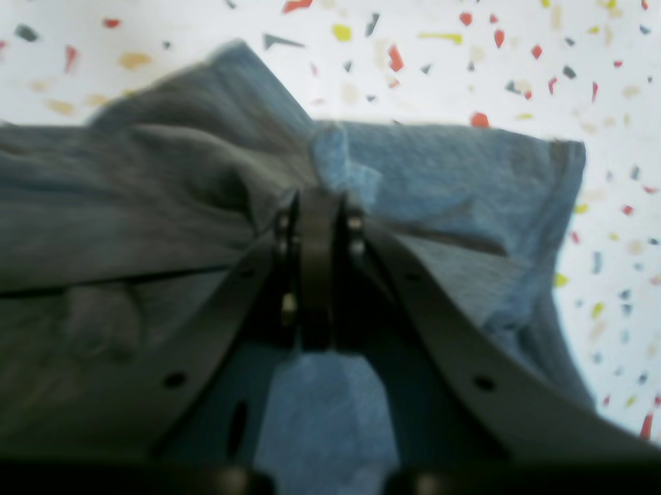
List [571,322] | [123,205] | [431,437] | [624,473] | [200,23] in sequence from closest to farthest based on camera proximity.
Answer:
[624,473]
[431,437]
[123,205]
[200,23]
[571,322]

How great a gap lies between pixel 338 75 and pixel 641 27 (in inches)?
8.58

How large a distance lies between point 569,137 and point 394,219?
0.142 m

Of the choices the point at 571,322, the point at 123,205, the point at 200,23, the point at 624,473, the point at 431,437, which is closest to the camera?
the point at 624,473

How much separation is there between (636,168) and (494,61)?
0.122 metres

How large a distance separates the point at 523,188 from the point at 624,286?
11.4 cm

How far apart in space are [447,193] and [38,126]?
19.8 centimetres

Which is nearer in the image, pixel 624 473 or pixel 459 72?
pixel 624 473

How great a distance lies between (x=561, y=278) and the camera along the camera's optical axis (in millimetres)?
239

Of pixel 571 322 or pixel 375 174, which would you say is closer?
pixel 375 174

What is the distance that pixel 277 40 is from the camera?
20.4cm

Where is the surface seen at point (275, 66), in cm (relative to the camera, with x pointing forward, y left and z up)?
(20.4, 3.0, 9.8)

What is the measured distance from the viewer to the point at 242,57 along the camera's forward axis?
195 millimetres

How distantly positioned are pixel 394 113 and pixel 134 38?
0.465ft

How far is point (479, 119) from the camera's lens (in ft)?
0.750

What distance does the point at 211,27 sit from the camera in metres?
0.197

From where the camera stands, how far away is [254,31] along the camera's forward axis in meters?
0.201

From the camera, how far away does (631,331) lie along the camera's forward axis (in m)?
0.248

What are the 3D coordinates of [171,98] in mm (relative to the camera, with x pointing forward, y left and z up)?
(175, 74, 69)

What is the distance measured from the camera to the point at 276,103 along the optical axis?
186 mm

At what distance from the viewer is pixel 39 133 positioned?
6.48 inches

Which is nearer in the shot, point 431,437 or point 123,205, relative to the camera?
point 431,437

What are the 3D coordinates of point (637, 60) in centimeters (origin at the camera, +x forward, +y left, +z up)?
(25.3, -20.7, 12.6)
